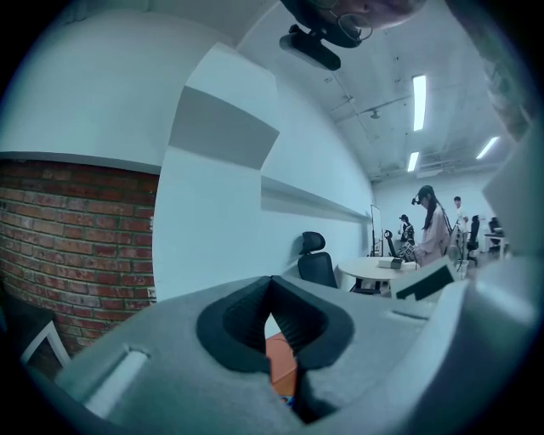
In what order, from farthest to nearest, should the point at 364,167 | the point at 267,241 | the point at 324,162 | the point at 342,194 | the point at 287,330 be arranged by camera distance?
the point at 364,167, the point at 342,194, the point at 324,162, the point at 267,241, the point at 287,330

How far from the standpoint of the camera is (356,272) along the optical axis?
3.502 ft

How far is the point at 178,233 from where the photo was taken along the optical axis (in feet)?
1.17

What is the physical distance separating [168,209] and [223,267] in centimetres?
27.7

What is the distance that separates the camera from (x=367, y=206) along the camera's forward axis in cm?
243.9

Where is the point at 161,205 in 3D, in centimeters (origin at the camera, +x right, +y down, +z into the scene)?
(-34.3, -3.2, 33.3)

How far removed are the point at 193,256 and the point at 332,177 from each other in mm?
1356

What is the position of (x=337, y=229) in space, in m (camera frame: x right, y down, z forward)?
(0.833, 0.184, 1.497)

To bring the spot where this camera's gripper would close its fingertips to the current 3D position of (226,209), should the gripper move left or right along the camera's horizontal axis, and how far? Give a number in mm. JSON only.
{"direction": "left", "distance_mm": 176}

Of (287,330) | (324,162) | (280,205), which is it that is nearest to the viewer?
(287,330)

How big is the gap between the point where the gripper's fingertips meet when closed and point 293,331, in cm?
4.9

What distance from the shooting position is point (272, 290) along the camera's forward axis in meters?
0.10

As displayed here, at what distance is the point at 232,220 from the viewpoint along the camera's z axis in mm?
483

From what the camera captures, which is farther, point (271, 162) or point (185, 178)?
point (271, 162)

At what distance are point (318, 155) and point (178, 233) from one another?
1.21 m

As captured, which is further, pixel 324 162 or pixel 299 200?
pixel 324 162

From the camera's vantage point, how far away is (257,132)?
18.03 inches

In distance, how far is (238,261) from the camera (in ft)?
1.57

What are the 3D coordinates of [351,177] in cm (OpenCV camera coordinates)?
(126.2, -58.3, 176.7)

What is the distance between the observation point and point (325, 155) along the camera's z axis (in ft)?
4.00

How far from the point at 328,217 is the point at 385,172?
11.473ft

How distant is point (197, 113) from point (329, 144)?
150.7cm

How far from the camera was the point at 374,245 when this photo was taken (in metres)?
2.12

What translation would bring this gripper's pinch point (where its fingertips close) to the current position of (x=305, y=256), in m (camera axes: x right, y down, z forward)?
(0.261, 0.263, 0.833)

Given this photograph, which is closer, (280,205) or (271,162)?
(271,162)

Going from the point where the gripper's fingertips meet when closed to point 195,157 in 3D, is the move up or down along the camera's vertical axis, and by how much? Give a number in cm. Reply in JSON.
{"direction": "up", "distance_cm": 26.5}

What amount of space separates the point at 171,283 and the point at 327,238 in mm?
1360
